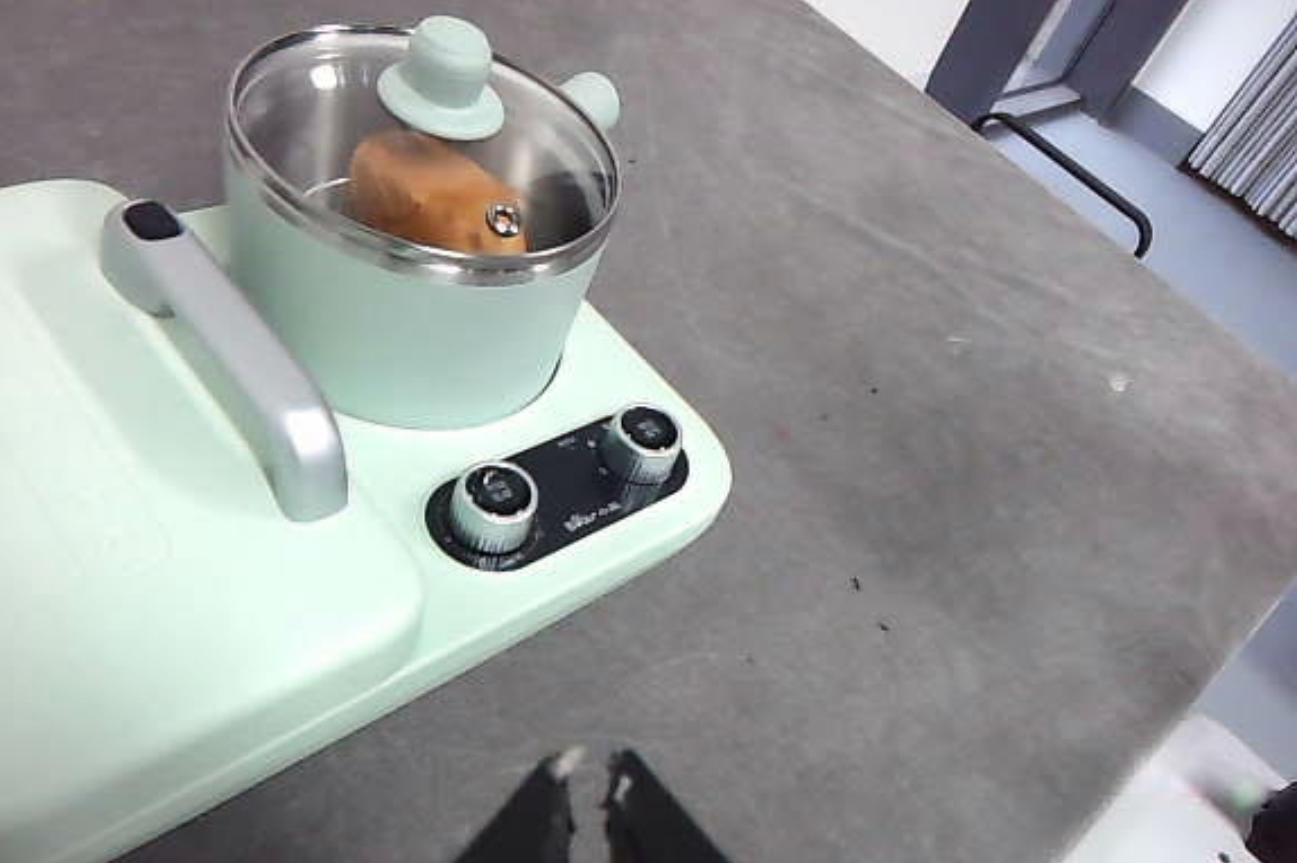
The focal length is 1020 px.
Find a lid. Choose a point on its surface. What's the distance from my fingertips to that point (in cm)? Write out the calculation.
Where the fingertips would meet: at (599, 787), depth ≈ 12.3 cm
Lid: at (319, 89), depth ≈ 43.8 cm
Ahead = object depth - fingertip depth = 43.8 - 12.3 = 31.5 cm
Right of the fingertips ≈ -11.6 cm
Down from the fingertips ≈ -22.2 cm
Total distance = √(ahead² + right² + down²) = √(31.5² + (-11.6)² + (-22.2)²) = 40.2 cm
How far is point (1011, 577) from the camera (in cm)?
56.9
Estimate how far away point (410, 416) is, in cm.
42.8
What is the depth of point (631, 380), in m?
0.495
